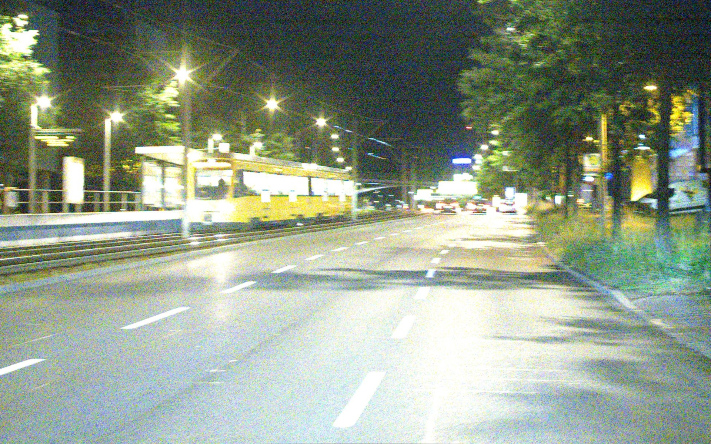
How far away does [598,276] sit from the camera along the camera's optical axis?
85.8 feet

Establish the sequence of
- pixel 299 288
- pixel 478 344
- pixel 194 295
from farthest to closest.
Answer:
1. pixel 299 288
2. pixel 194 295
3. pixel 478 344

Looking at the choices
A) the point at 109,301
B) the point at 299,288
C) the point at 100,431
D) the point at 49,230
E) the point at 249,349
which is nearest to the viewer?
the point at 100,431

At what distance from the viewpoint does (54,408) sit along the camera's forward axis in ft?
30.8

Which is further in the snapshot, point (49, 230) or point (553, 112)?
point (553, 112)

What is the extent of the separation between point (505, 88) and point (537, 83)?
152cm

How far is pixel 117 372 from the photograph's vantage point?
37.6 feet

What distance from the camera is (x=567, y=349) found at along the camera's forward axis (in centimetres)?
1396

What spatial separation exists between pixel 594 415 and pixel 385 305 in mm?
9724

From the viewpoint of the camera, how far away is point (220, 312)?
1733 centimetres

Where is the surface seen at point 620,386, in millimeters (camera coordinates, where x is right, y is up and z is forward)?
(2339, -1472, 11082)

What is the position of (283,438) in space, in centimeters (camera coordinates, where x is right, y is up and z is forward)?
(-47, -146, 846)

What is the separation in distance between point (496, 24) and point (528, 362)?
4163 cm

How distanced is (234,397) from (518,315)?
8754 millimetres

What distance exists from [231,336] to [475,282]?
1136cm

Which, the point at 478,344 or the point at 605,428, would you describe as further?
the point at 478,344

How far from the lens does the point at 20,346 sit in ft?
42.9

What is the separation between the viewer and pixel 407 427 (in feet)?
29.1

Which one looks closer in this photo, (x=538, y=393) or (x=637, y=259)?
(x=538, y=393)

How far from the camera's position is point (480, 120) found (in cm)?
5581

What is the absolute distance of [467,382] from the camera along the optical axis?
445 inches

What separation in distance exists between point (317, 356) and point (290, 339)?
1468 millimetres

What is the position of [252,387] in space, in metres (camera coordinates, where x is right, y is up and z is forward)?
(-0.84, -1.41, 10.57)
